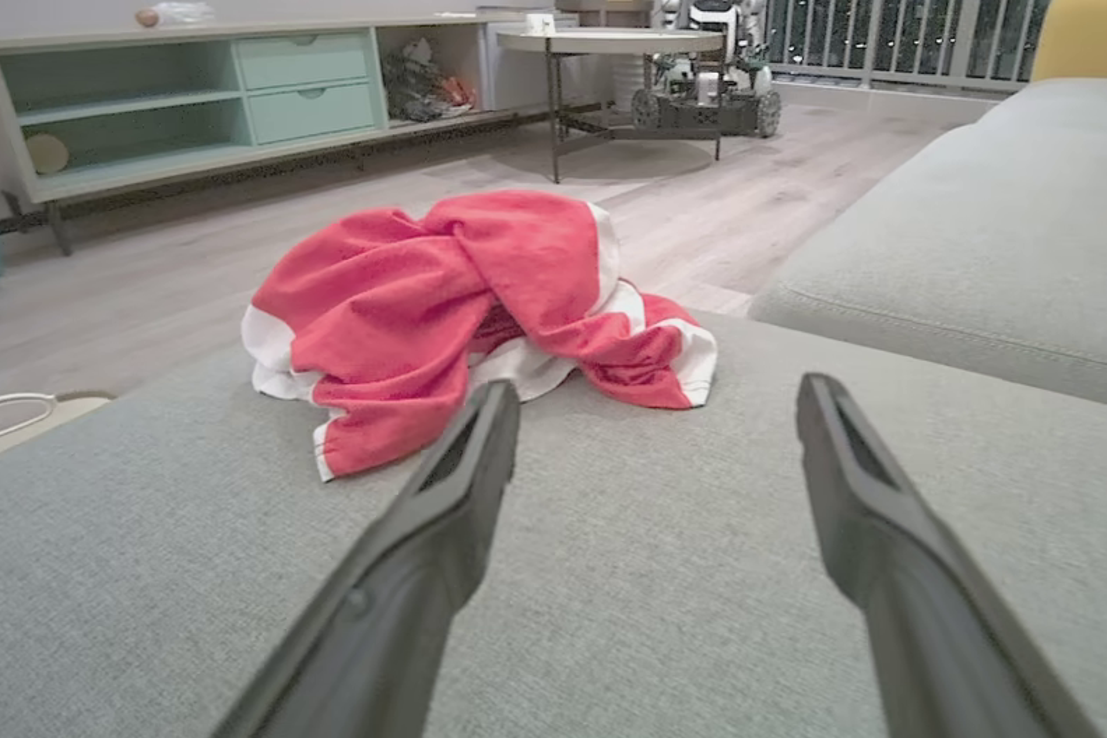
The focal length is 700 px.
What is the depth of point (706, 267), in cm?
161.7
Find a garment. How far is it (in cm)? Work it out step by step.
Position in the image: (450, 301)
Edges: (253, 365), (637, 287)
Size in pixels = sqrt((637 - 253)^2 + (365 - 287)^2) = 392 px
True size ≈ 23.8 cm
Depth = focal length * true size / size in pixels = 700 * 23.8 / 392 = 42.5 cm
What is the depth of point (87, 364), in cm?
123.2
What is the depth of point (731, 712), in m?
0.22
